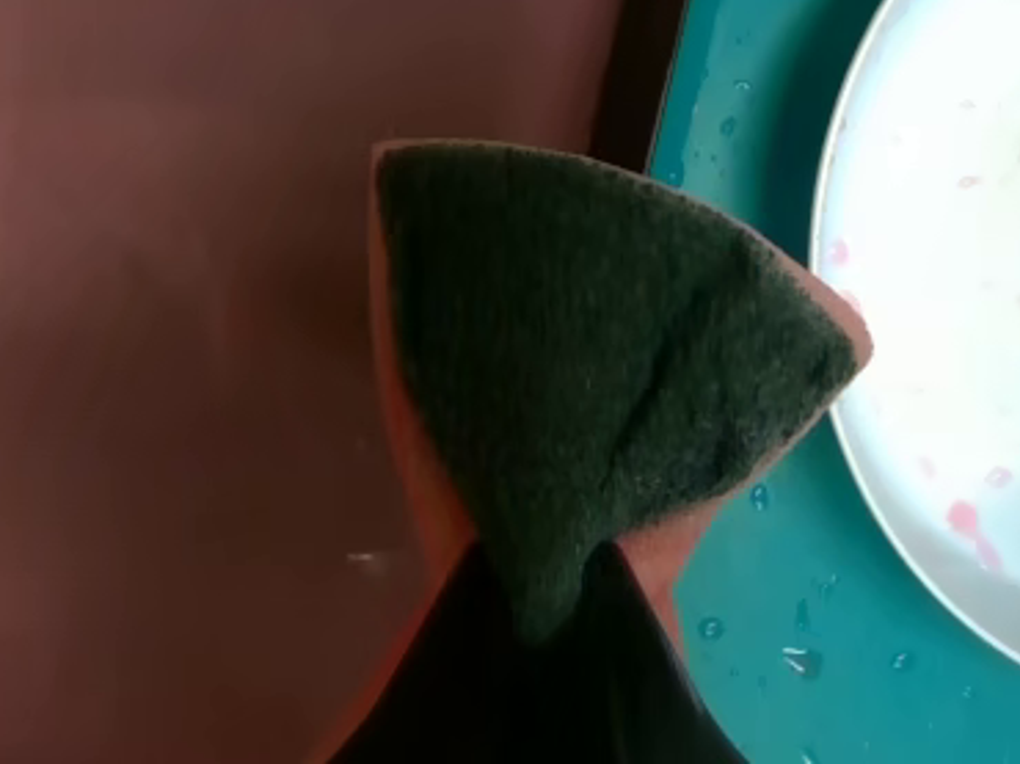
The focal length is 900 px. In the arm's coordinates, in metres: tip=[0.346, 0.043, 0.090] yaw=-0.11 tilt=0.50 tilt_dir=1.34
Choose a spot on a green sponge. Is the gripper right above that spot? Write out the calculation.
Green sponge: at (624, 354)
Going straight down, the gripper lands at: (504, 450)
Gap right in the image: about 0.009 m
Gap up in the image: about 0.025 m
Image right, in the arm's axes = (cos(yaw), sin(yaw)) = (cos(-0.11), sin(-0.11)) = (0.994, -0.110)
Image up, in the arm's axes = (-sin(yaw), cos(yaw)) = (0.110, 0.994)
Move = gap right * image right + gap up * image up = 0.009 * (0.994, -0.110) + 0.025 * (0.110, 0.994) = (0.012, 0.024) m
New position = tip + move = (0.346, 0.043) + (0.012, 0.024) = (0.358, 0.067) m
Distance to move = sqrt(0.012^2 + 0.024^2) = 0.027 m
Lined up (within 0.02 m)? 0.027 >= 0.02, so no
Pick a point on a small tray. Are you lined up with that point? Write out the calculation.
Small tray: at (844, 677)
Going straight down, the gripper lands at: (504, 450)
Gap right in the image: about 0.075 m
Gap up in the image: about -0.050 m
Image right, in the arm's axes = (cos(yaw), sin(yaw)) = (cos(-0.11), sin(-0.11)) = (0.994, -0.110)
Image up, in the arm's axes = (-sin(yaw), cos(yaw)) = (0.110, 0.994)
Move = gap right * image right + gap up * image up = 0.075 * (0.994, -0.110) + (-0.050) * (0.110, 0.994) = (0.069, -0.058) m
New position = tip + move = (0.346, 0.043) + (0.069, -0.058) = (0.415, -0.015) m
Distance to move = sqrt(0.069^2 + (-0.058)^2) = 0.090 m
Lined up (within 0.02 m)? 0.090 >= 0.02, so no
